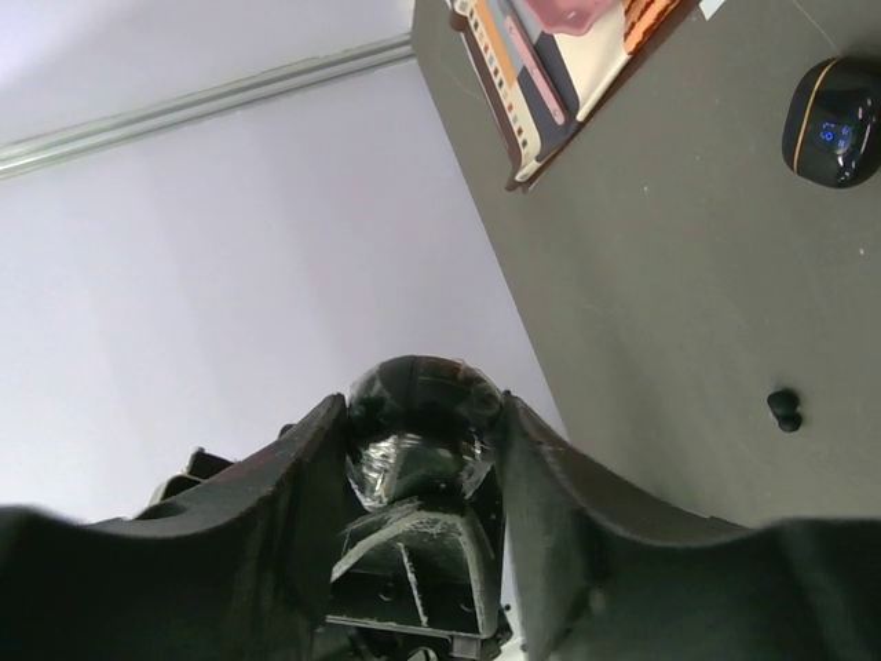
How far does the TCP still need to travel forward to reach the level of the black charging case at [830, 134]? [cm] Round it. Write numbers in words.
Answer: fourteen centimetres
Side of the black charging case with respect to the end effector: left or right?
Answer: right
